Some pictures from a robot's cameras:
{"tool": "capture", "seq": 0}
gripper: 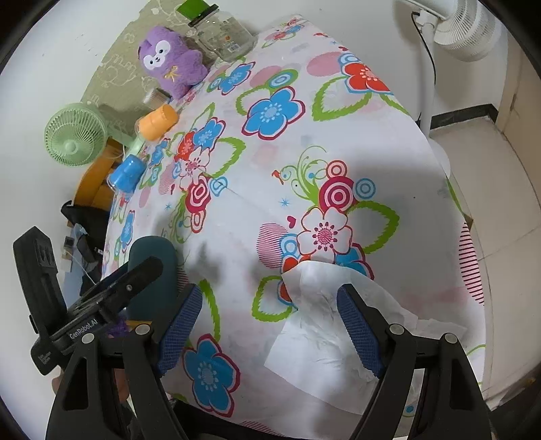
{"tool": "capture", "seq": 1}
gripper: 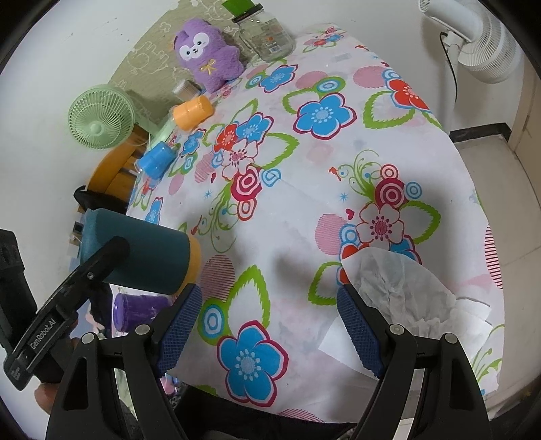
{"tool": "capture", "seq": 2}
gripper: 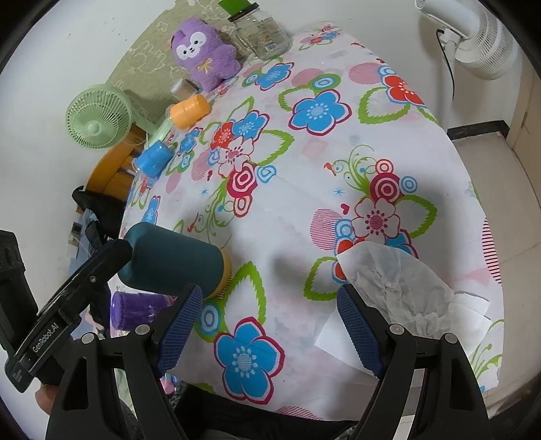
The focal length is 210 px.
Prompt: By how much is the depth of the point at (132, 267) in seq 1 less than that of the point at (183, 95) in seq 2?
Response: 0.360m

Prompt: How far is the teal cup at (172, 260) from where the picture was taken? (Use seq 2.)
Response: around 0.165m

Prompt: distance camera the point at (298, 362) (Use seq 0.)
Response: around 0.128m

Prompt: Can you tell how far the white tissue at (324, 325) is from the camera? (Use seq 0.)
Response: around 0.124m

